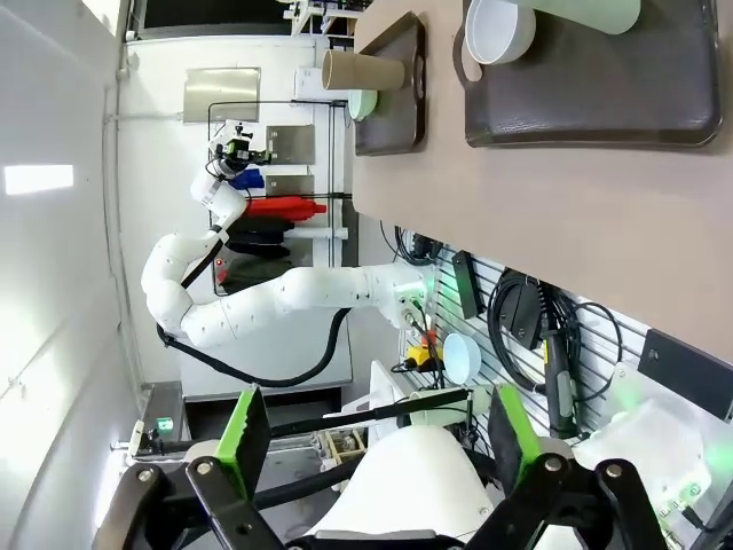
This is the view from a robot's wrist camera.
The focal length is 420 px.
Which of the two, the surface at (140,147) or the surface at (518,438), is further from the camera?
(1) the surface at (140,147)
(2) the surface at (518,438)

1

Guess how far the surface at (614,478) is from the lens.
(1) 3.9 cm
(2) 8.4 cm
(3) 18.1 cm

2

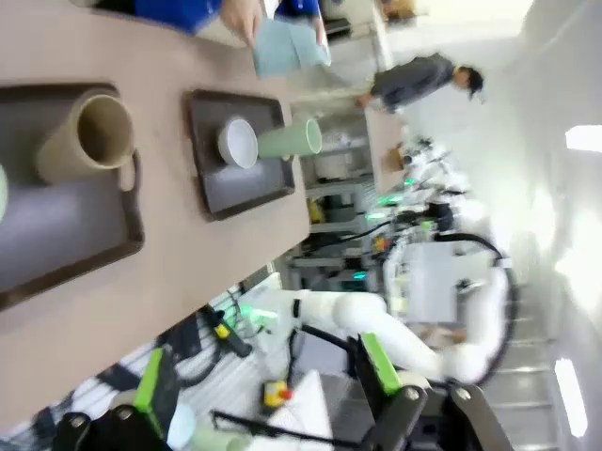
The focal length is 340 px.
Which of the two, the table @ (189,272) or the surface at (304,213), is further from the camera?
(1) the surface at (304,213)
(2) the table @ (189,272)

1

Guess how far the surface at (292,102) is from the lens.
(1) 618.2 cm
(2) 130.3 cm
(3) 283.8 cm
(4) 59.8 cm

3

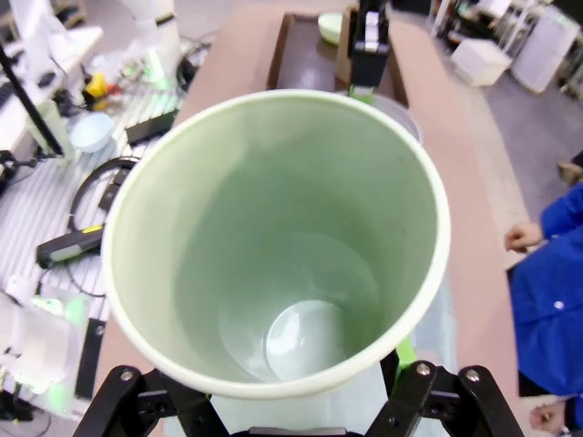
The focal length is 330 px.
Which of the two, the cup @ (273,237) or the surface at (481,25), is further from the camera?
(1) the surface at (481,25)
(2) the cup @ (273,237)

1

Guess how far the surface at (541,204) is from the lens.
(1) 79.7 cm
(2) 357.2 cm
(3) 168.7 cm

3

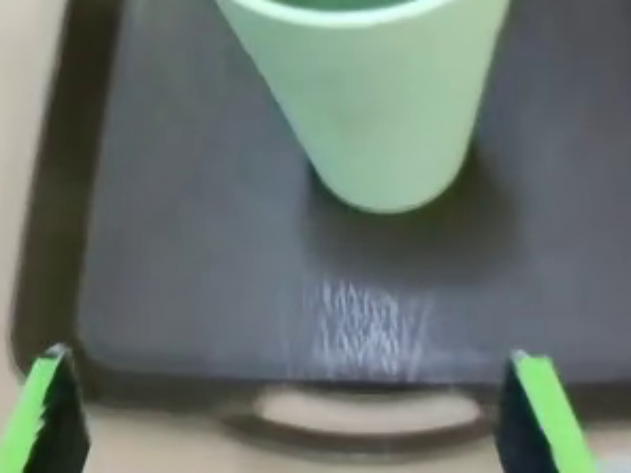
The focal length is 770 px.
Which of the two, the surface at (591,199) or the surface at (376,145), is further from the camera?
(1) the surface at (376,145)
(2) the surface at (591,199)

2

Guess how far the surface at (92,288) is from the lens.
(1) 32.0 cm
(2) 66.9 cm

1

